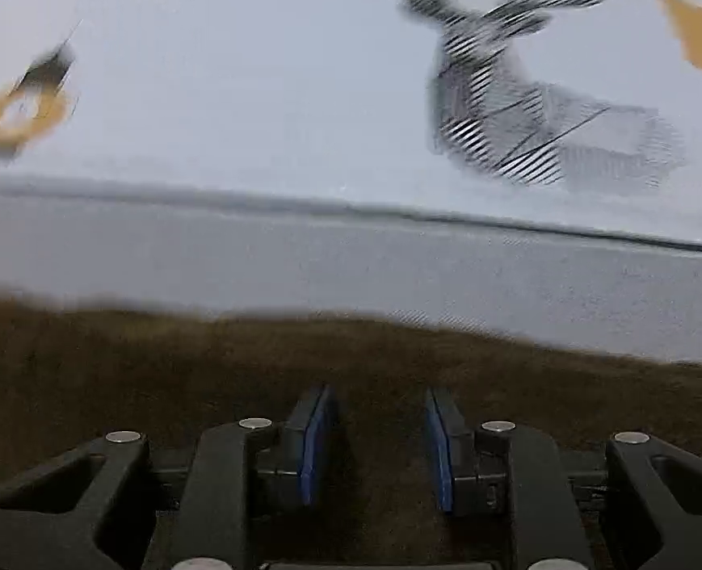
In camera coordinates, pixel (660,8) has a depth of 321 mm.
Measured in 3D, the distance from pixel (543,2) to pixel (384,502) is 304 mm.
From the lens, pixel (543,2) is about 319 mm away.
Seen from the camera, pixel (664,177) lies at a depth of 254 mm.
